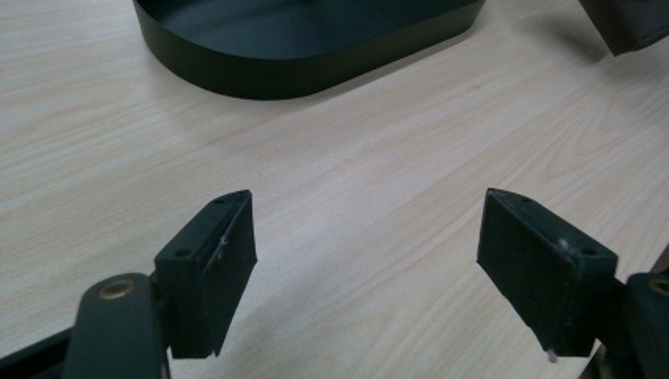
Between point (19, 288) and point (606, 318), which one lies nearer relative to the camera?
point (606, 318)

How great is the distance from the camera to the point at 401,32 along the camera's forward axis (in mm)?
224

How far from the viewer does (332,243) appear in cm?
16.2

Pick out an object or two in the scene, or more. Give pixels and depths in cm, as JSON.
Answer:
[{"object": "pouch", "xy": [630, 24], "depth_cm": 25.8}, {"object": "tray", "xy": [300, 48], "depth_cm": 23.4}]

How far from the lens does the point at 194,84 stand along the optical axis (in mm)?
197

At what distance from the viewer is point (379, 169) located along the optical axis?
0.191 m

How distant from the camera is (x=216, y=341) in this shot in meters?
0.074

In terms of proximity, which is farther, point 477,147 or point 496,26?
point 496,26

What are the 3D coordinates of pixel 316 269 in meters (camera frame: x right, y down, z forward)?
(-0.008, 0.036, 0.154)

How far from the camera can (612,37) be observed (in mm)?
270

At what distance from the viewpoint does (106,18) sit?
21.5 cm

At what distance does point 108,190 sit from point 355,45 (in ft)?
0.501

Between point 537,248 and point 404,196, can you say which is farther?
point 404,196

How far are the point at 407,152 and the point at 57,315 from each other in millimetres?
179

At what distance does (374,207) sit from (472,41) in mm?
191

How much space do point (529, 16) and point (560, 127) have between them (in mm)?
149

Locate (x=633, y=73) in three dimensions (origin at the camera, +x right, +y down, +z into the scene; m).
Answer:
(0.267, -0.104, 0.304)

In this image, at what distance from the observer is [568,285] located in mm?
66
